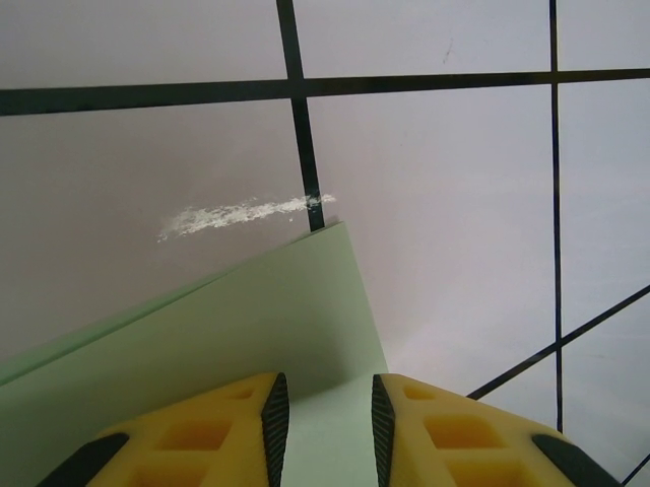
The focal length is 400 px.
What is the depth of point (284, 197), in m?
0.090
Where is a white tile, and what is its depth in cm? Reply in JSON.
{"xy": [439, 180], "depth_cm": 11.4}
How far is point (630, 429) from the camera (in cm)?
20.2
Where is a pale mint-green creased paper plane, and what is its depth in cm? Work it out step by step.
Pixel: (289, 311)
Edges: (26, 355), (382, 355)
Span in pixels = 382 − 26 = 356 px
Actual span ≈ 7.9 cm
Depth = focal length × actual span / span in pixels = 400 × 7.9 / 356 = 8.9 cm
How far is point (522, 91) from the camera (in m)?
0.128
